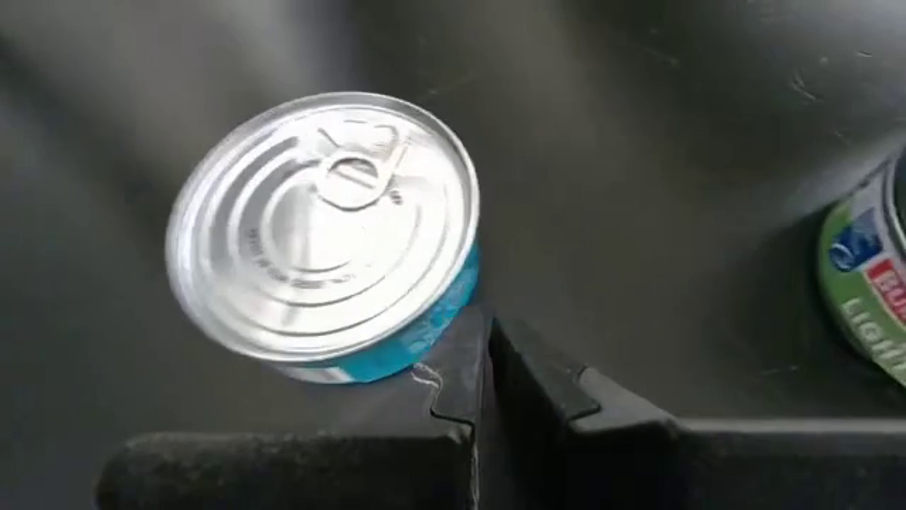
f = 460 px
To fit around the can @ (322, 250), the fingers should spread 3 in.
Along the camera's viewing axis, the green-labelled light tuna tin @ (859, 248) is 5 in out.
